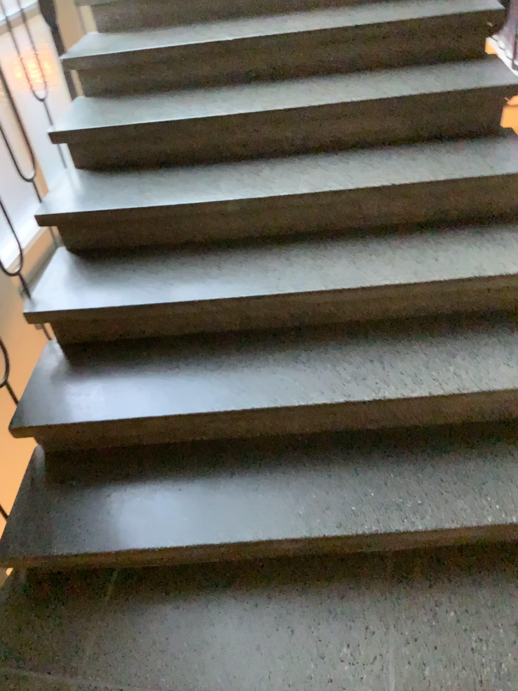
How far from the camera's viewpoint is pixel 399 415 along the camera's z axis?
1.62m

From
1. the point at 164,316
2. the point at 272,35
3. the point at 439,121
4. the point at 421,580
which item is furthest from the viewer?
the point at 272,35

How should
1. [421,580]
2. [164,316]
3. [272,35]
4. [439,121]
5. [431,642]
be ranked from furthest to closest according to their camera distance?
1. [272,35]
2. [439,121]
3. [164,316]
4. [421,580]
5. [431,642]

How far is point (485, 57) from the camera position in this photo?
6.92 ft

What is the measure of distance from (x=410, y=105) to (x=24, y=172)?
162cm

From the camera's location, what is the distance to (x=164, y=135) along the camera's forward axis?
2.03m

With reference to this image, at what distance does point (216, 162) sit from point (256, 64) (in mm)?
428

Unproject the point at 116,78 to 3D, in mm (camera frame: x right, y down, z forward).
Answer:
(-546, -1000, 2225)

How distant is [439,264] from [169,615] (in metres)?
1.20

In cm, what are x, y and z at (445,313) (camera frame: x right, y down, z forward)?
(57, -8, 176)

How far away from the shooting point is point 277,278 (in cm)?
173

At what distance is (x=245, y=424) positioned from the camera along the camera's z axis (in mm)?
1632

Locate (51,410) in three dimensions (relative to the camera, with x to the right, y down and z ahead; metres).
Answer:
(-0.59, 0.21, 1.65)

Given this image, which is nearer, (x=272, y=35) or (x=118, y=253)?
(x=118, y=253)

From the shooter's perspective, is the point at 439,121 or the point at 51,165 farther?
the point at 51,165

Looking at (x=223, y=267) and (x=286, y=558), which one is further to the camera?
(x=223, y=267)

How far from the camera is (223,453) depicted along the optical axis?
1.65 meters

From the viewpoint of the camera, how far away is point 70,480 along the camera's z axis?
1644mm

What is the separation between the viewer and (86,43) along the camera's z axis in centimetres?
220

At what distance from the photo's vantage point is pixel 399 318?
69.6 inches

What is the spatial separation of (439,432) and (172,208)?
1.07 m

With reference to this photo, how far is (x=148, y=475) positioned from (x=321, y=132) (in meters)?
1.27

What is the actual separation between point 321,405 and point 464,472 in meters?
0.41
